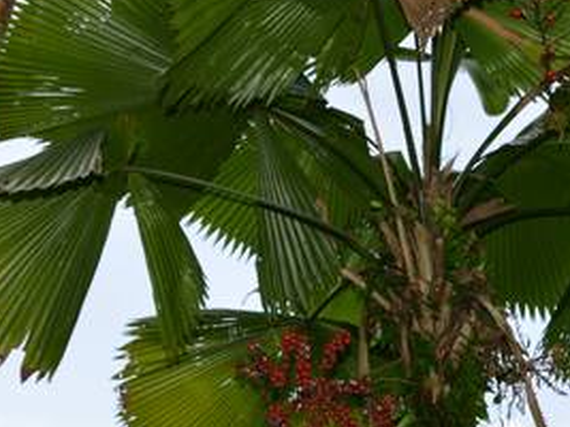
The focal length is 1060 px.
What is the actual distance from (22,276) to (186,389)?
1.37 meters

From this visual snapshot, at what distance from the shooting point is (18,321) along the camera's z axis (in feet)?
14.0

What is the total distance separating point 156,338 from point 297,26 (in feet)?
6.62

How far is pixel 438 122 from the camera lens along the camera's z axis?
4.48 m

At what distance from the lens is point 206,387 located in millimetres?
5429

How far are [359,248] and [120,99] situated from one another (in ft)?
4.53

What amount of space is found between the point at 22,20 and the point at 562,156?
8.90ft

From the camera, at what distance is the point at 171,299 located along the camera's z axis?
15.3ft

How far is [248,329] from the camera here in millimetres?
5440

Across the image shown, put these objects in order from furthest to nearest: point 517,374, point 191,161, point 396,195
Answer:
point 191,161
point 396,195
point 517,374

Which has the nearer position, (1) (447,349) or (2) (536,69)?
(1) (447,349)

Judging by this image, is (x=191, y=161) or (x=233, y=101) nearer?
(x=233, y=101)

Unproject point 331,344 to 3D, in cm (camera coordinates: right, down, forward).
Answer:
(18, 50, 406)

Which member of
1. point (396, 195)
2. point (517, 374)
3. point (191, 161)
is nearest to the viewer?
point (517, 374)

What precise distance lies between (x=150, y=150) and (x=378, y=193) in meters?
1.18

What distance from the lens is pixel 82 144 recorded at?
458 cm

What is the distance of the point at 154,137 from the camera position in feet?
16.6

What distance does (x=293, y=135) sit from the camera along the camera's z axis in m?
5.54

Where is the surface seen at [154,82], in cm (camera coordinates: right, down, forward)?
(-58, -59, 496)

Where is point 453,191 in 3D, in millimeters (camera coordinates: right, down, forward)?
(704, -95, 4397)

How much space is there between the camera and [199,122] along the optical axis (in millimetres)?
5147

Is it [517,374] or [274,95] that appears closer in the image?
[517,374]

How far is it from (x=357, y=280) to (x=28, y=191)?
50.6 inches
